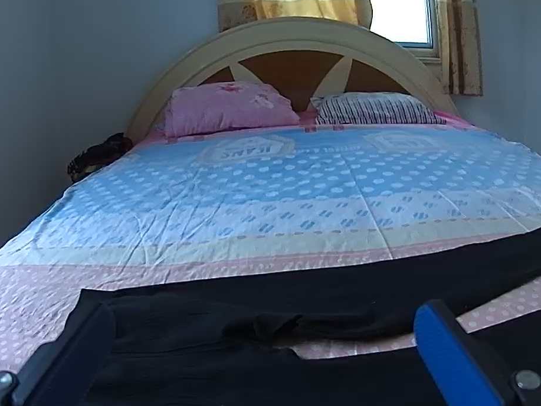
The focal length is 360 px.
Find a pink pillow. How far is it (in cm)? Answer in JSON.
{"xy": [212, 107], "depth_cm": 153.4}
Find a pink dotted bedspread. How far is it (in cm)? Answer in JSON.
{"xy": [12, 304], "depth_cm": 44.3}
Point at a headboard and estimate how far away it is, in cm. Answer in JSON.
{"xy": [303, 57], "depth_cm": 184.6}
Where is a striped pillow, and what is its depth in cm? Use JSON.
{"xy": [346, 107], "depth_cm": 164.4}
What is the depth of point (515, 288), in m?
0.39
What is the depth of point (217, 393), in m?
0.30
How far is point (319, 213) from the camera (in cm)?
68.1
